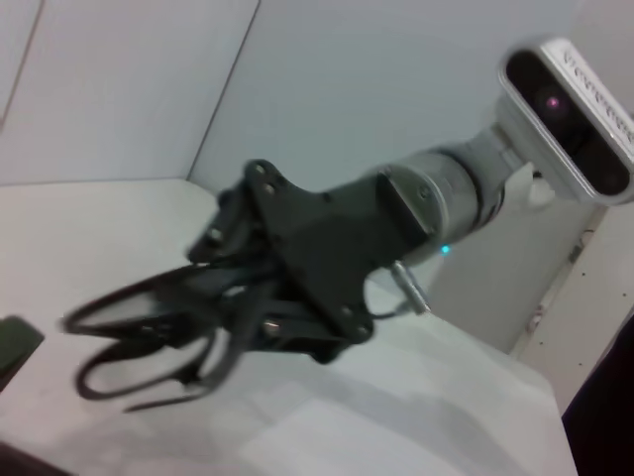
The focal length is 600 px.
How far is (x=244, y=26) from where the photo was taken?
0.838 meters

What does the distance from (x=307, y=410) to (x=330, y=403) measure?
3.1cm

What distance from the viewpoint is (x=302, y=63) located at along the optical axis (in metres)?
0.833

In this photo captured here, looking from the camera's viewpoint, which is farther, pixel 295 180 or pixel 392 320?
pixel 295 180

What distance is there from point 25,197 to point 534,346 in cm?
157.9

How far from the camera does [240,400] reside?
416 millimetres

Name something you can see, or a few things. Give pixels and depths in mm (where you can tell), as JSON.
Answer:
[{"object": "glasses", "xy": [138, 337]}, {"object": "case", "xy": [15, 341], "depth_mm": 230}]

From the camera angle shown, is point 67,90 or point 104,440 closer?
point 104,440

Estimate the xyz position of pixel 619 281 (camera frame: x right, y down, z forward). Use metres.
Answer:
(0.859, 0.112, 1.695)

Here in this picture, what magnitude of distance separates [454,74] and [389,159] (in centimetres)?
13.4

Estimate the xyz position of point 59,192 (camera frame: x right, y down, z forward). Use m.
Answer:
(-0.254, -0.049, 0.617)

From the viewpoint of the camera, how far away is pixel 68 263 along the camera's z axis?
19.20 inches

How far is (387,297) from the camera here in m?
0.810

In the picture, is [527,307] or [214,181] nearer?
[214,181]

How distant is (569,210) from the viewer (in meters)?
1.736

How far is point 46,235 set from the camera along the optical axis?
515 mm

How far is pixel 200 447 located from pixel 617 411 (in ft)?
2.990

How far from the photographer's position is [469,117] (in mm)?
784
